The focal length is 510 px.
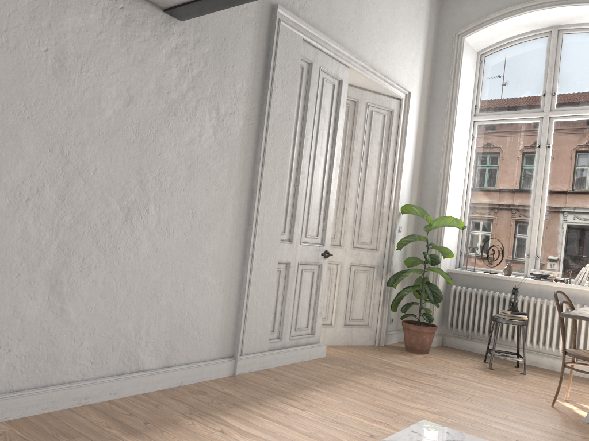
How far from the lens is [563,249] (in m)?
5.75

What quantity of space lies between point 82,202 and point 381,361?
129 inches

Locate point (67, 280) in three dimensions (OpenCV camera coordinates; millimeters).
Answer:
(-1284, 314, 2879)

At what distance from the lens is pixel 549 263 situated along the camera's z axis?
583cm

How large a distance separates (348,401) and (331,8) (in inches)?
133

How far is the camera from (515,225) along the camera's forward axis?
6.09 m

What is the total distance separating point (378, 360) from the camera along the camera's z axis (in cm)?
500

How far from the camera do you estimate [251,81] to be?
12.8 feet

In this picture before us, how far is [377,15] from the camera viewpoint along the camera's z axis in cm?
526

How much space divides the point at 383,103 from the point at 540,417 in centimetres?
349

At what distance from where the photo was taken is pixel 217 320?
3.81m

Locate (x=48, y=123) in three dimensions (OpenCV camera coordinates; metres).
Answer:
(-1.32, -0.55, 2.74)

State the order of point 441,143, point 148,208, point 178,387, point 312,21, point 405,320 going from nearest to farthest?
1. point 148,208
2. point 178,387
3. point 312,21
4. point 405,320
5. point 441,143

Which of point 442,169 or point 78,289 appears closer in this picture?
point 78,289

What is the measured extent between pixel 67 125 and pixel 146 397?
1729 millimetres

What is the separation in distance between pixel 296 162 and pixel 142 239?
1.69 metres

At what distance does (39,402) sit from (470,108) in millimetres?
5736

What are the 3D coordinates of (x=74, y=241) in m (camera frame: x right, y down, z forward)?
(-1.25, 0.09, 2.90)

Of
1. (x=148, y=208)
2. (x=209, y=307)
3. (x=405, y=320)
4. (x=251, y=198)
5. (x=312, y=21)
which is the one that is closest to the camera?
(x=148, y=208)

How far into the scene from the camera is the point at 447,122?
617cm

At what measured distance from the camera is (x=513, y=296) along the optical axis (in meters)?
5.35

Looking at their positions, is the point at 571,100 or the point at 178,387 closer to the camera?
the point at 178,387

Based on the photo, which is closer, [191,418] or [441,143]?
[191,418]
